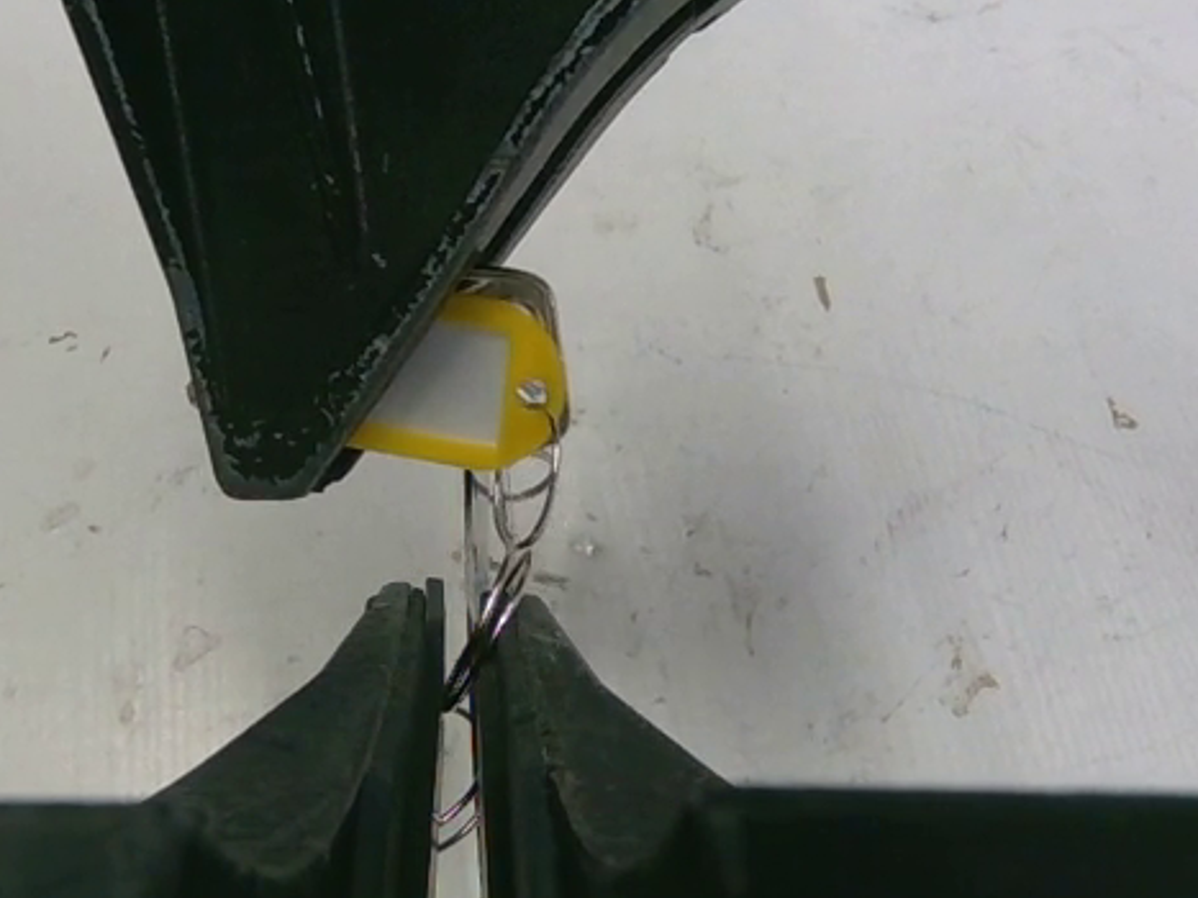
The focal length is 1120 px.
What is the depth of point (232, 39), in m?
0.122
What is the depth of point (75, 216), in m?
0.371
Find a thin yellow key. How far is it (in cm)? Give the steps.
Position in the image: (470, 409)
Endpoints: (437, 463), (551, 298)
Span in pixels = √((551 - 437)² + (463 - 298)²) = 201 px
True span ≈ 2.5 cm
Distance = focal length × true span / span in pixels = 1120 × 2.5 / 201 = 13.9 cm
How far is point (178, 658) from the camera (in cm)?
30.6
